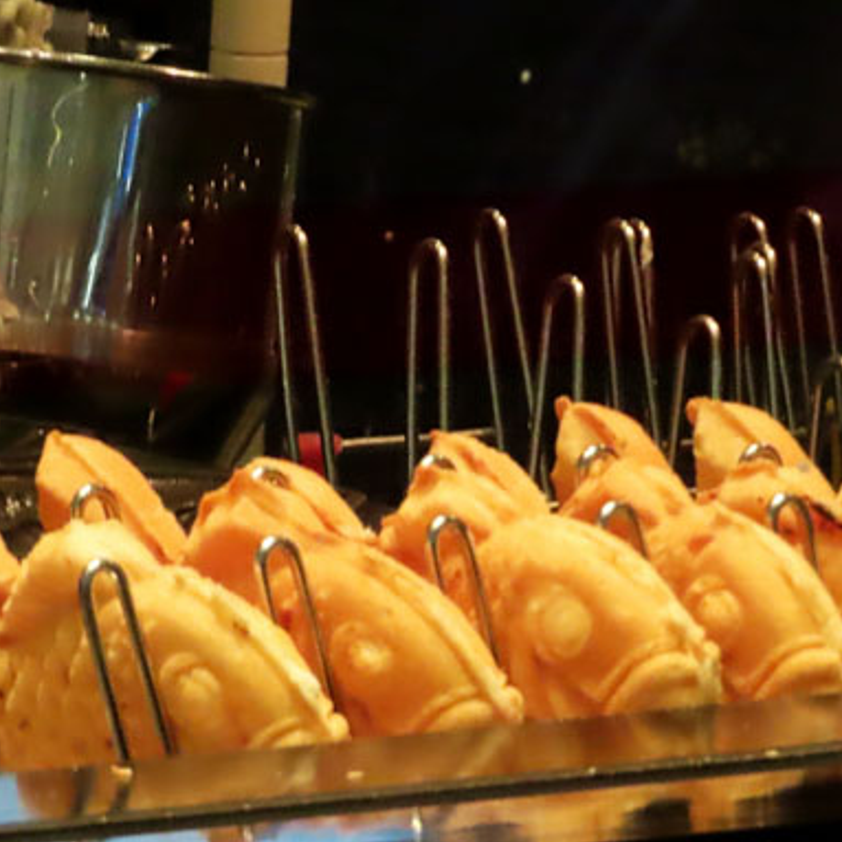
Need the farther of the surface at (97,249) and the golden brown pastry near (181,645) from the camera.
surface at (97,249)

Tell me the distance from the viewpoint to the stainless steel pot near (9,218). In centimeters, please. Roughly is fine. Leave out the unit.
125

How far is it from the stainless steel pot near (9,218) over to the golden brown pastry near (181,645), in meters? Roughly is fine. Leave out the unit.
0.28

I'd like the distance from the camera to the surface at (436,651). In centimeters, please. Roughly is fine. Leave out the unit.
104

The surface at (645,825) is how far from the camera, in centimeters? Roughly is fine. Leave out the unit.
95

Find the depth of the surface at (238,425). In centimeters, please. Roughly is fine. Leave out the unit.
166

